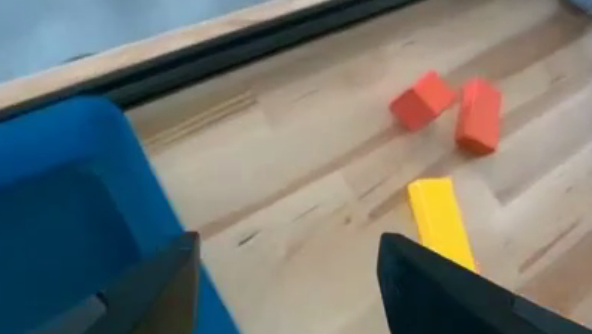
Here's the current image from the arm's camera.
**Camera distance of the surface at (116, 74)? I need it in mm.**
Approx. 287 mm

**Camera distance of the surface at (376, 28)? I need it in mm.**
Approx. 412 mm

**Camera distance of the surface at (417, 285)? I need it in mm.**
Approx. 88 mm

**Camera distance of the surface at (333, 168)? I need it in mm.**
Approx. 344 mm

